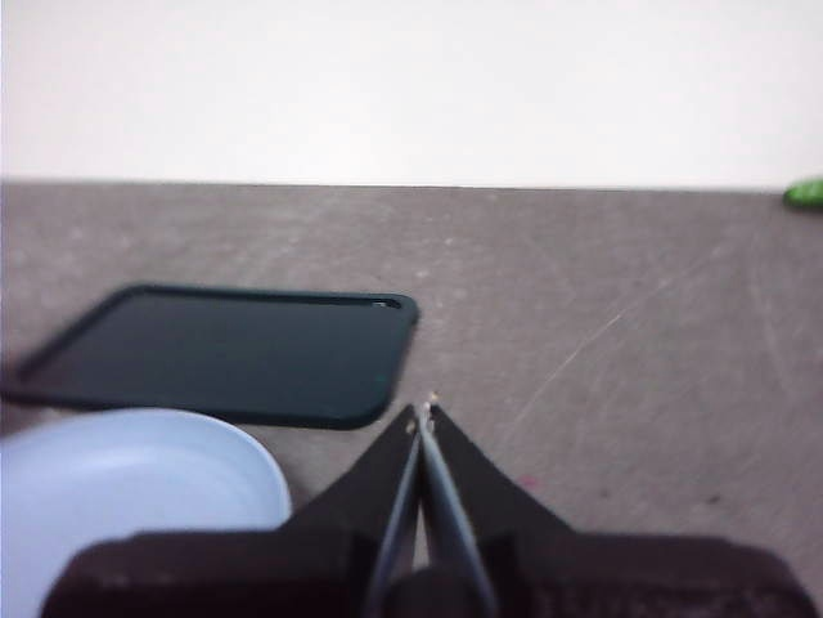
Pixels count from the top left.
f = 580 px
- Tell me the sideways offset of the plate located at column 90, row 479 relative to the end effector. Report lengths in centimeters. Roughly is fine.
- Left: 18 cm.
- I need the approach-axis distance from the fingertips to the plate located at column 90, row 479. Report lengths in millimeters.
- About 158 mm.
